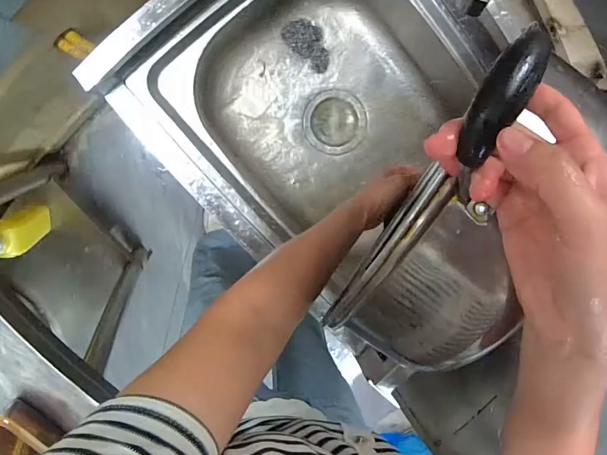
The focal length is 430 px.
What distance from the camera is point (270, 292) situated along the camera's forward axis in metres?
0.36

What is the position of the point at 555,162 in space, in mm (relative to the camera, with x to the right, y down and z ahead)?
(93, -24, 138)

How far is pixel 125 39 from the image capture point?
0.38 m

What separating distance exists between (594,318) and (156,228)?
1.16 metres

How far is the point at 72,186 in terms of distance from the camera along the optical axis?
3.615 feet

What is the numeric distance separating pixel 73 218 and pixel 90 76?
70.1 cm

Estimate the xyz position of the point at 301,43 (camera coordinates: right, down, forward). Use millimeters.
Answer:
(-7, -276, 604)

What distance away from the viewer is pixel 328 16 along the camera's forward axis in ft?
2.06

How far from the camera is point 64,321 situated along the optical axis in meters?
1.02

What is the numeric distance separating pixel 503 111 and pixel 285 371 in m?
0.67

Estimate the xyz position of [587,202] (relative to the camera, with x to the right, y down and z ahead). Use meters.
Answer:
(0.105, -0.008, 0.134)

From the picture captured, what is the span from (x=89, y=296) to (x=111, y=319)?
360mm

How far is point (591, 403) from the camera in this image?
198 mm

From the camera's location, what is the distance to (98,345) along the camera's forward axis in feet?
2.20

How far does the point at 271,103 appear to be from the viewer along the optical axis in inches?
25.87

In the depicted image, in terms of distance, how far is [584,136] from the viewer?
164 millimetres
